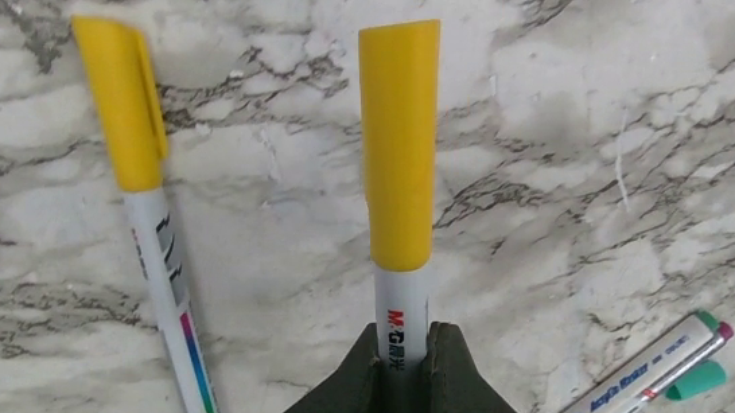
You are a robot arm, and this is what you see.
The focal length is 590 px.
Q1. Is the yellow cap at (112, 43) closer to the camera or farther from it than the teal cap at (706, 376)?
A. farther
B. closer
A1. B. closer

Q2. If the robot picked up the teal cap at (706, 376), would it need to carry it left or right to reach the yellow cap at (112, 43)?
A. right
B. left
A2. B. left

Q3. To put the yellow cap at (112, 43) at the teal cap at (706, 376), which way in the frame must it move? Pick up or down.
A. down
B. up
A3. A. down

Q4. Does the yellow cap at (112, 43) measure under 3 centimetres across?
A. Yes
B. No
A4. A. Yes

